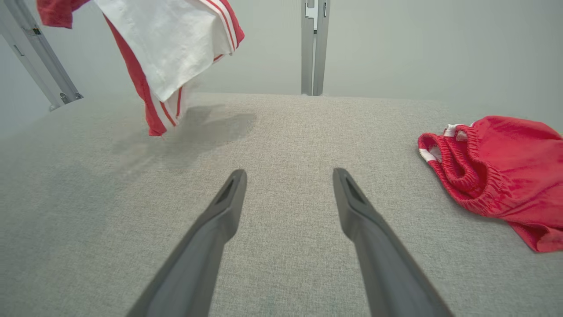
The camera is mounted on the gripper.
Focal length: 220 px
**What's the depth to the spot at column 337, row 243?**
approximately 20.6 centimetres

**From the camera, how far is the spot at column 319, row 299?**
approximately 17.7 centimetres

**i need the depth for the spot at column 191, row 213**
approximately 23.6 centimetres

**Please compare the spot at column 284, row 35 and the spot at column 363, row 116 and say which is nearer to the camera.**
the spot at column 363, row 116

**Tell me the distance from the viewpoint to the spot at column 107, row 35.**
approximately 73.6 centimetres

**Tell me if the spot at column 175, row 162 is beyond 50 centimetres from the camera. True or false?**
false

